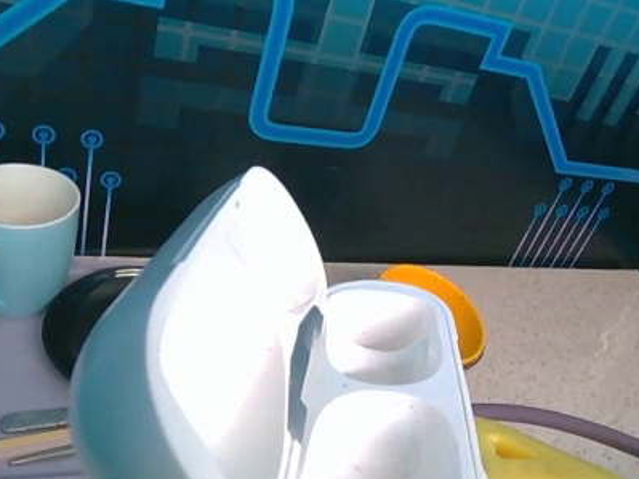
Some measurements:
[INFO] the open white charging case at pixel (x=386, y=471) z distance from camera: 3 inches.
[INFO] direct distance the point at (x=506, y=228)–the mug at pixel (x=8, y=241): 22 inches.
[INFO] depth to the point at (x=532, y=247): 32 inches.
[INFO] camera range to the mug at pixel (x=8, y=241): 18 inches.
